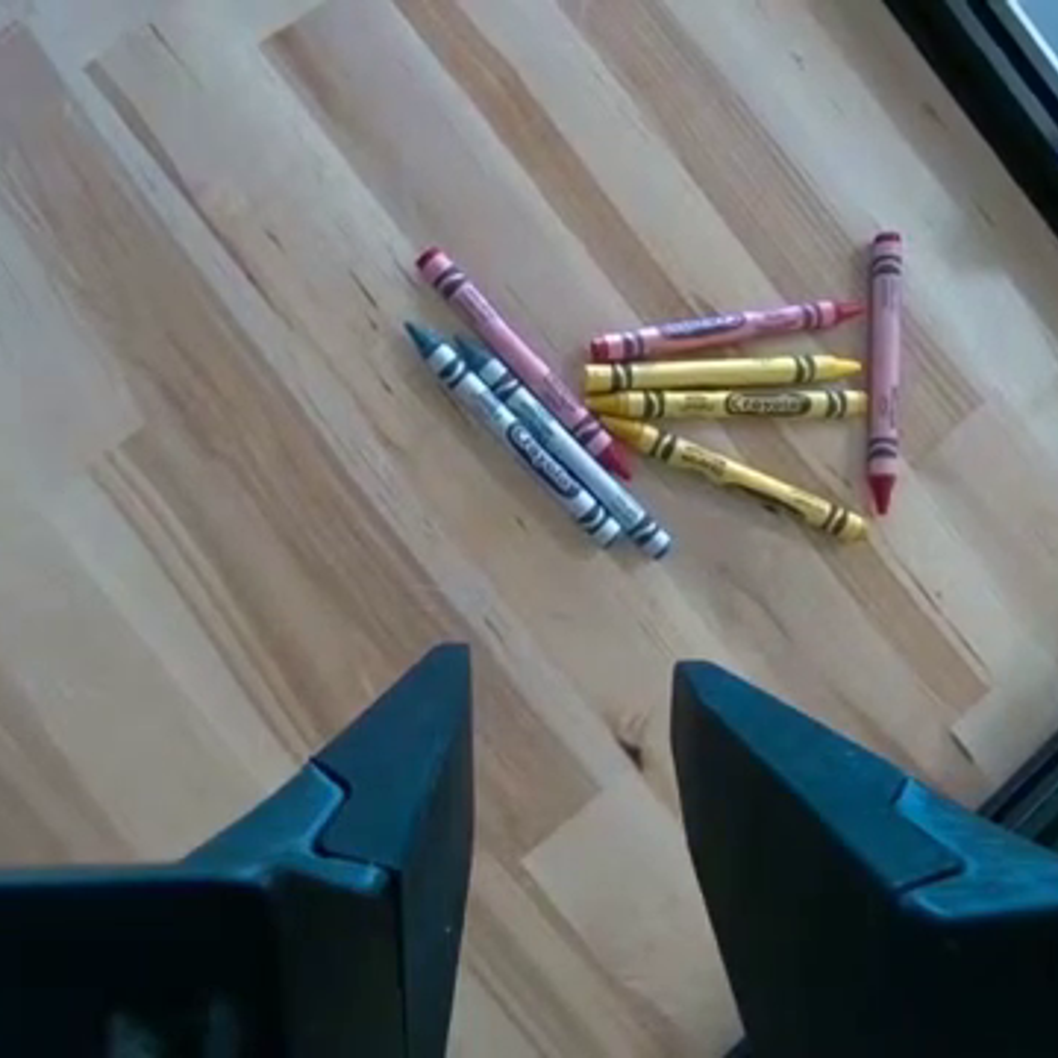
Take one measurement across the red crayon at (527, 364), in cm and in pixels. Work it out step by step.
Physical size ≈ 9.2 cm
Edges: (425, 254), (631, 476)
Size in the image = √((631 - 425)² + (476 - 254)²) = 303 px
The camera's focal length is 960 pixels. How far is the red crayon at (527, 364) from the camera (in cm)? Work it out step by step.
Depth = focal length × physical size / size in the image = 960 × 9.2 / 303 = 29.1 cm
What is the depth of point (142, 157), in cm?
28.1
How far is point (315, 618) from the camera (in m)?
0.28
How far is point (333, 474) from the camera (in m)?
0.28
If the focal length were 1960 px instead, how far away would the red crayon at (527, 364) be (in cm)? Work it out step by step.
Depth = focal length × physical size / size in the image = 1960 × 9.2 / 303 = 59.5 cm
